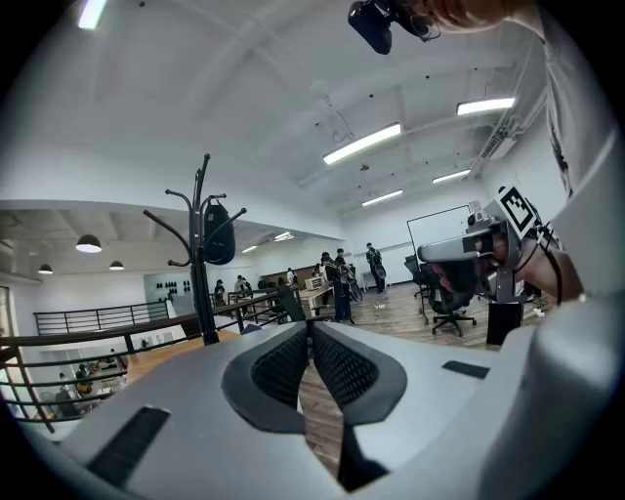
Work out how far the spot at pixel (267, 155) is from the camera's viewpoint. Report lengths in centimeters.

256.7 centimeters.

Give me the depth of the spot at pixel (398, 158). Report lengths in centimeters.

It's 306.4 centimeters away.

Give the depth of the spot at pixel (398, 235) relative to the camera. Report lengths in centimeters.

Around 480.6 centimeters.

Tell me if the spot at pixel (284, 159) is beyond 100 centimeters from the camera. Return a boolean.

True

